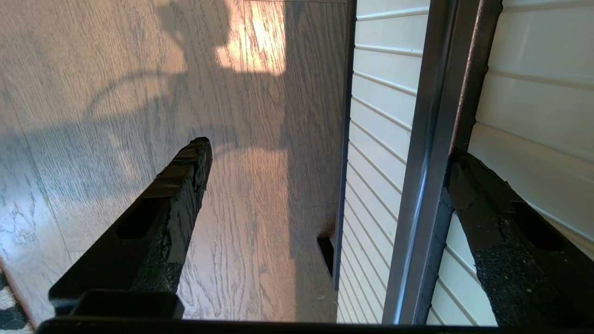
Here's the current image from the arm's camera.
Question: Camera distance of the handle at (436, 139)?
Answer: The distance between the lens and the handle at (436, 139) is 0.131 m.

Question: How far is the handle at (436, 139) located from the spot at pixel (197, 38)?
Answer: The handle at (436, 139) and the spot at pixel (197, 38) are 0.301 m apart.

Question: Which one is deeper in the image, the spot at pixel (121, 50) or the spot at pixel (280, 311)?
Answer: Out of the spot at pixel (280, 311) and the spot at pixel (121, 50), the one further from the camera is the spot at pixel (280, 311).

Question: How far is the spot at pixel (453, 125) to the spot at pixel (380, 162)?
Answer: The actual distance between the spot at pixel (453, 125) and the spot at pixel (380, 162) is close to 0.097 m.

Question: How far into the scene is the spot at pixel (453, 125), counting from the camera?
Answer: The spot at pixel (453, 125) is at a depth of 0.123 m.

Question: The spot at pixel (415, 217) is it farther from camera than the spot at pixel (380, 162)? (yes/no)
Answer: no

